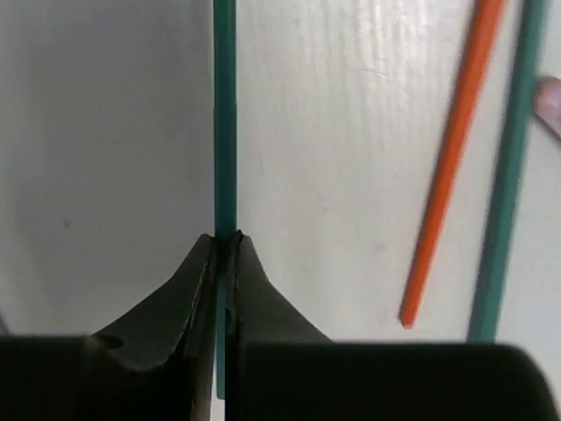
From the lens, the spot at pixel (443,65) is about 0.153m away.
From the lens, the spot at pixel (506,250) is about 0.184m away.
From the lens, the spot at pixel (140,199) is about 0.166m away.
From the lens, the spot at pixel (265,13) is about 0.143m away.
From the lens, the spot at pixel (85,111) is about 0.152m away.
